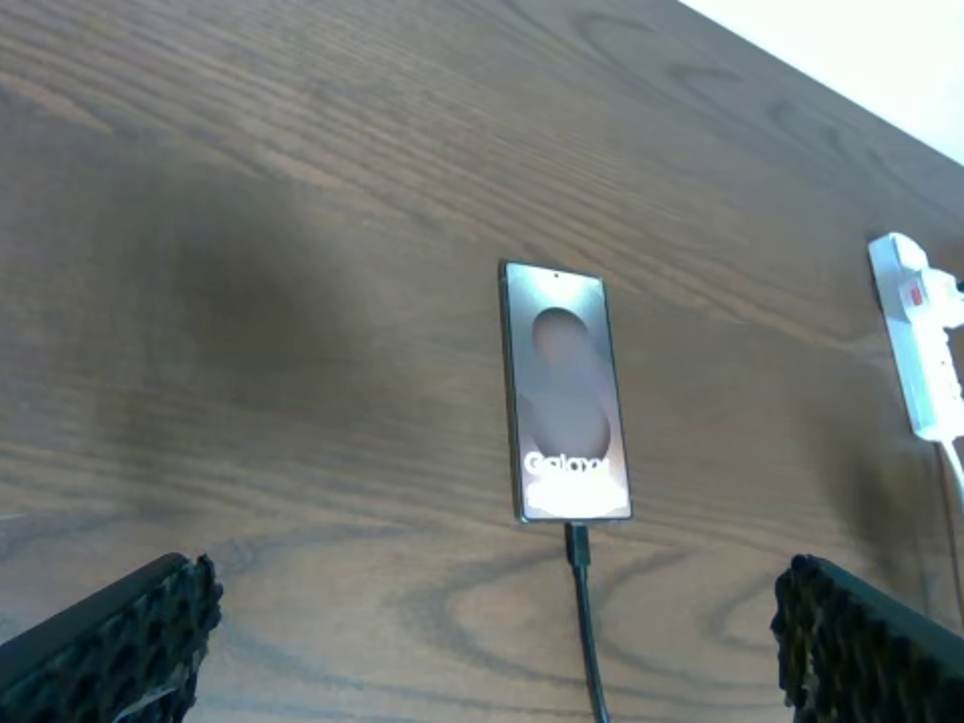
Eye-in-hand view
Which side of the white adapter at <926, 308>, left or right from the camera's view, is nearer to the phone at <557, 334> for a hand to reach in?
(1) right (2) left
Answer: (2)
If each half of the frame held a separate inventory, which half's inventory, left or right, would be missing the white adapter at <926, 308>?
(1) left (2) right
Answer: (1)
